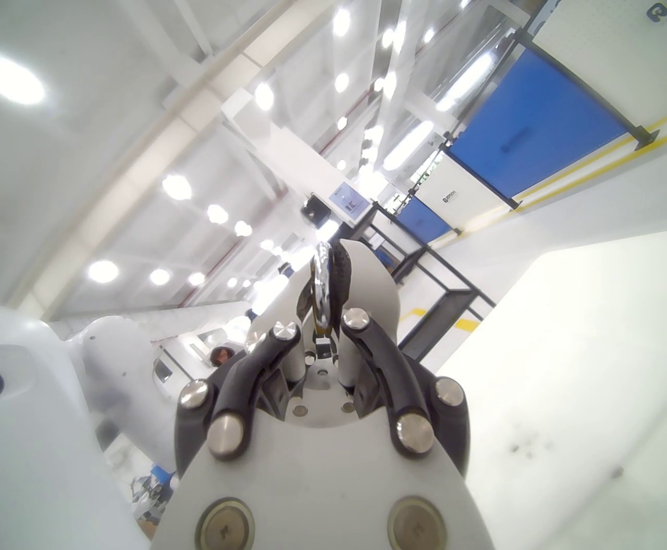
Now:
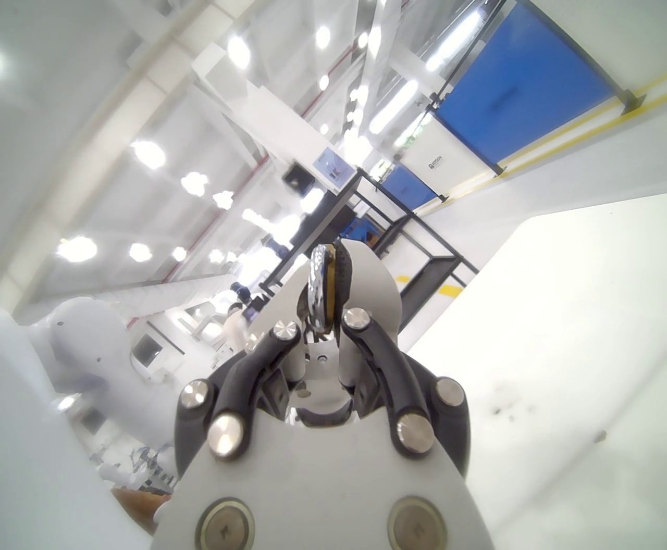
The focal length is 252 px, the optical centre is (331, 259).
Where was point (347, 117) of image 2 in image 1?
[363, 154]
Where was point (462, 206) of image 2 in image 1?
[477, 240]
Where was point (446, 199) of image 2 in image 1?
[461, 232]
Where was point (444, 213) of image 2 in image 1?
[459, 247]
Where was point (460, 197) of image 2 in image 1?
[476, 231]
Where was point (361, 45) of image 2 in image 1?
[377, 89]
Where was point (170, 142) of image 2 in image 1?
[197, 176]
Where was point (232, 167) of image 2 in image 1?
[252, 200]
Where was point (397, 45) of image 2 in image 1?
[412, 88]
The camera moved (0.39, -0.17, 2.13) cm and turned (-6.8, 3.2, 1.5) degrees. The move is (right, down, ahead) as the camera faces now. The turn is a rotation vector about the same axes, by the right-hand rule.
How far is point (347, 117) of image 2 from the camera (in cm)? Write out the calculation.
Match in image 1: (363, 154)
Lens distortion: small
Corrected for the turn = (363, 154) rotated by (6.8, -3.2, -1.5) degrees = (347, 117)
Disparity in x = 347 − 347 = 0 px, too small to triangulate
Depth by eye ≈ 568.3 cm
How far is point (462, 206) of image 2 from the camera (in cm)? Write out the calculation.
Match in image 1: (477, 240)
Lens distortion: small
Corrected for the turn = (477, 240) rotated by (6.8, -3.2, -1.5) degrees = (460, 207)
Disparity in x = 460 − 462 = -2 px, too small to triangulate
Depth by eye ≈ 306.5 cm
